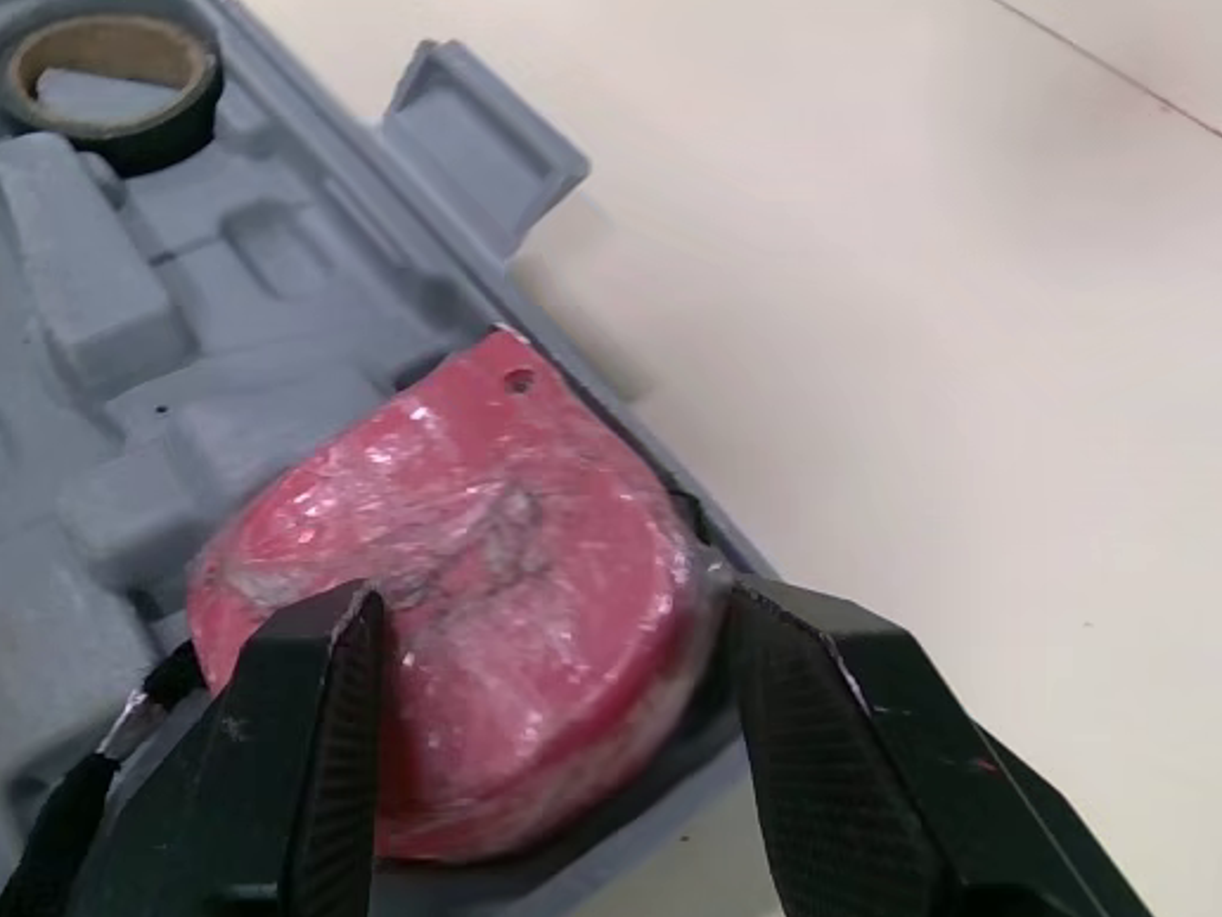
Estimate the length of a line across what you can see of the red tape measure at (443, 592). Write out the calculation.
Physical size: about 5.7 cm
Opposite edges: (313, 455), (623, 781)
Apparent size = sqrt((623 - 313)^2 + (781 - 455)^2) = 450 px
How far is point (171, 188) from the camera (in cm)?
16.9
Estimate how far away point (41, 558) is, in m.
0.128
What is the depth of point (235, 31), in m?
0.185
